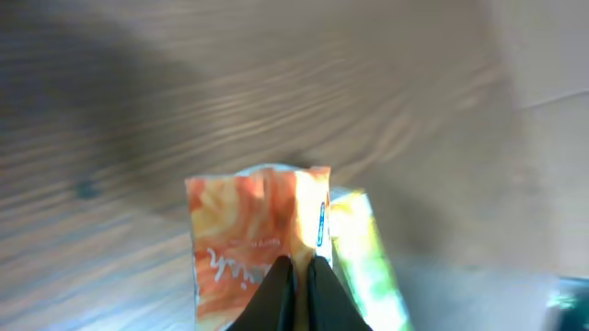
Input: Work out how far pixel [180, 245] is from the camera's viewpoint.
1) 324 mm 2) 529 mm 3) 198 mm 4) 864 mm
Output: 3)
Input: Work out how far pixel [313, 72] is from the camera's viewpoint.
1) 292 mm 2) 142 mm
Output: 1)
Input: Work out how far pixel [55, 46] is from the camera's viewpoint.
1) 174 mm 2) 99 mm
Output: 1)
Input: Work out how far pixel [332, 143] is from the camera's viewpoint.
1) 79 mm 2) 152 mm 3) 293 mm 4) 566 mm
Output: 3)
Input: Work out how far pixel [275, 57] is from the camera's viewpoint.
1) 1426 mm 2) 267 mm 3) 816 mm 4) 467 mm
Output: 2)
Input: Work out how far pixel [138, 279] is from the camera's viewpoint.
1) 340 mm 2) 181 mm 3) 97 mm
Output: 2)
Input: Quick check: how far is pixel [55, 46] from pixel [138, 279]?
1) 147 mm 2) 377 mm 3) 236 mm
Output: 1)
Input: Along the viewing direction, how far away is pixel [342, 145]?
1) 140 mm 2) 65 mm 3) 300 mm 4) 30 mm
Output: 3)
